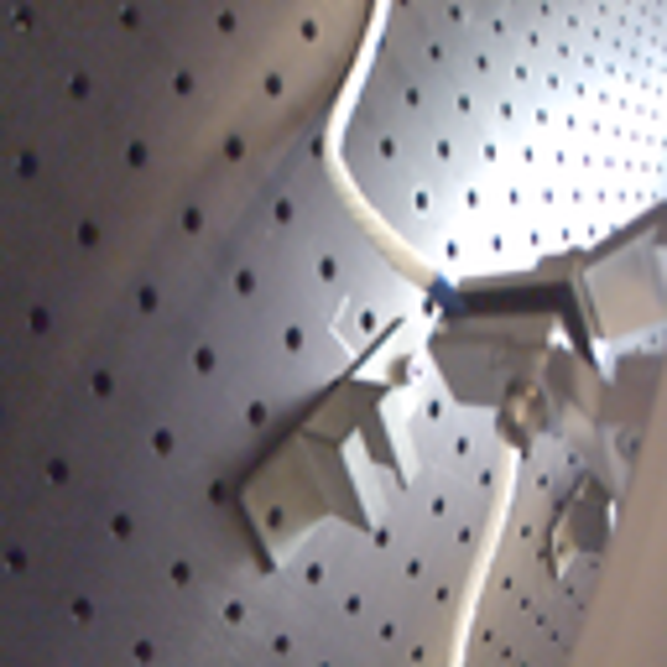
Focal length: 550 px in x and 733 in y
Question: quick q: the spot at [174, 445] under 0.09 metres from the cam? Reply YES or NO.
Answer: NO

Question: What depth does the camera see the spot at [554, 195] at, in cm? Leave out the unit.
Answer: 30.4

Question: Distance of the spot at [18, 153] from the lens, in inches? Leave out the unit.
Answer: 5.5

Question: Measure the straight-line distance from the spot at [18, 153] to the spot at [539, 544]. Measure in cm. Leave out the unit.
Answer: 30.5

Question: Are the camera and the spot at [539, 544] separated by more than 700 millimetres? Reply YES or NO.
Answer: NO

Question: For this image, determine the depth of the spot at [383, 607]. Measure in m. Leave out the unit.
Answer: 0.232

